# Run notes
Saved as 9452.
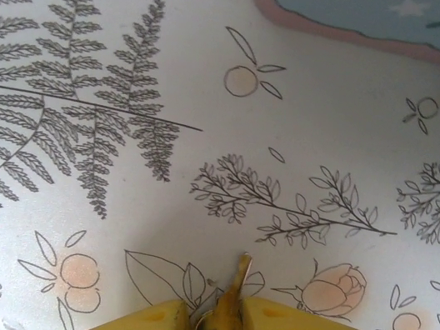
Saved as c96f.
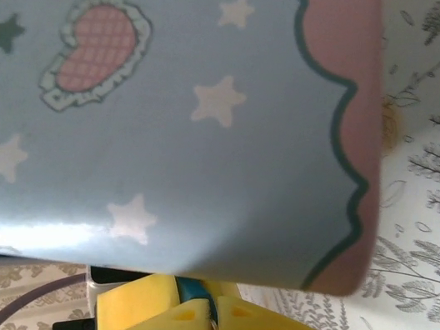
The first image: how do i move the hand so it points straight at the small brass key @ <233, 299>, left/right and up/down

Right: 0.6 centimeters, then up: 0.4 centimeters.

